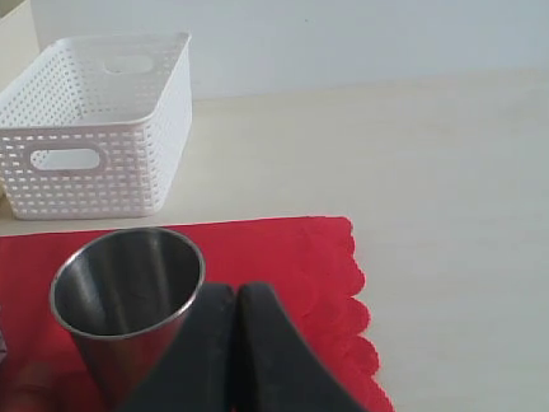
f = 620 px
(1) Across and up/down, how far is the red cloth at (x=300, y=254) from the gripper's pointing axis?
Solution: Right by 49mm, then down by 142mm
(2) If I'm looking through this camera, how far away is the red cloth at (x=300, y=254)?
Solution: 432mm
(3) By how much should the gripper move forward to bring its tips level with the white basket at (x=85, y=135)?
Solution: 338mm
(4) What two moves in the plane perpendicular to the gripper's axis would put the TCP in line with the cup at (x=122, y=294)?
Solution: Left by 61mm, then down by 125mm
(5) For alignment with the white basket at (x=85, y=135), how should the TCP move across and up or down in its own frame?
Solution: Left by 105mm, then down by 74mm
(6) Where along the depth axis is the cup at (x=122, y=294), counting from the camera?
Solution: 356mm
